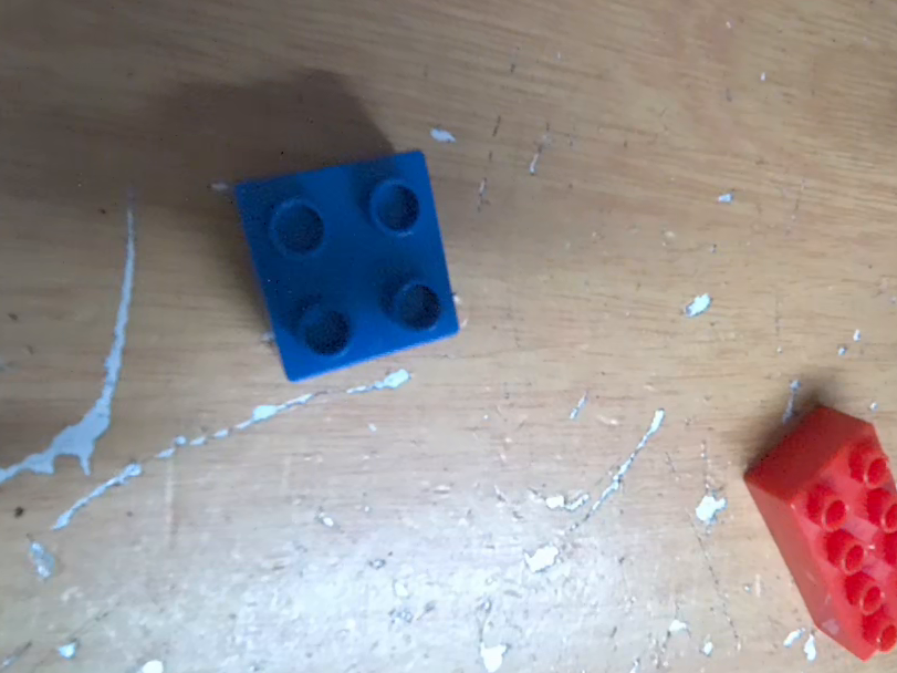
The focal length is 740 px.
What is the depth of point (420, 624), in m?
0.173
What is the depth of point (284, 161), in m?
0.138
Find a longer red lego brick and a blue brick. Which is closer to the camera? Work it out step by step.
Longer red lego brick: pixel (819, 480), depth ≈ 19.7 cm
Blue brick: pixel (340, 227), depth ≈ 12.6 cm
Depths: 12.6 < 19.7
Answer: blue brick
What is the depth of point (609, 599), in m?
0.198
